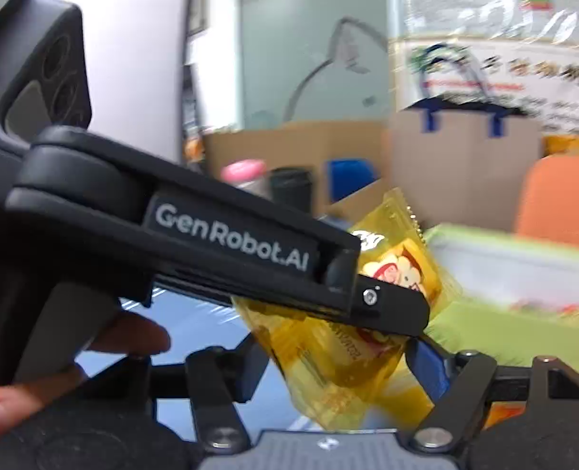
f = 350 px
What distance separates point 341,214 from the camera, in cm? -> 73.9 centimeters.
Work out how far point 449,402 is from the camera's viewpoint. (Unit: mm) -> 64 millimeters.
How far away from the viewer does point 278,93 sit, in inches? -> 59.7 inches.
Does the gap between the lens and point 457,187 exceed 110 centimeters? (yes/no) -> No.
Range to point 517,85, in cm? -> 85.2 centimeters.
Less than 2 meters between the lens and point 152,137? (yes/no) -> Yes.
